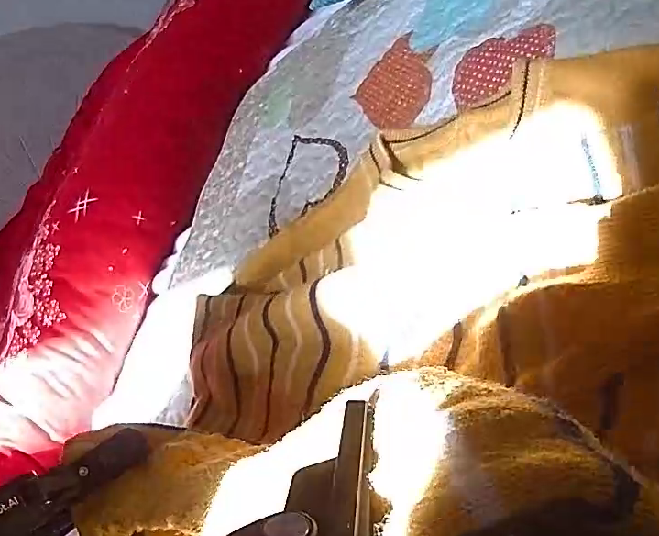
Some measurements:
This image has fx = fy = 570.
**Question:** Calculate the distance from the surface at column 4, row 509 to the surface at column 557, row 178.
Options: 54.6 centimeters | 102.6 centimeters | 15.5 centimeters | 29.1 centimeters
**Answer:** 29.1 centimeters

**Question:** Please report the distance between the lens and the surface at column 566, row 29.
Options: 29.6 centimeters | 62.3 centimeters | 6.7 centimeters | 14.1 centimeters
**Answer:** 29.6 centimeters

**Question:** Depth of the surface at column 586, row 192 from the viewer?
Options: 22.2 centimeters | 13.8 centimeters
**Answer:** 22.2 centimeters

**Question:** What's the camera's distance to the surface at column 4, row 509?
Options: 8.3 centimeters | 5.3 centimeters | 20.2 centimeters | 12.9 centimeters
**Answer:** 20.2 centimeters

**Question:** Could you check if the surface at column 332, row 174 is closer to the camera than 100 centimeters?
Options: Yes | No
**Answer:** Yes

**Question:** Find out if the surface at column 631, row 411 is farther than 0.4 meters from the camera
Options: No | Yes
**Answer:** No

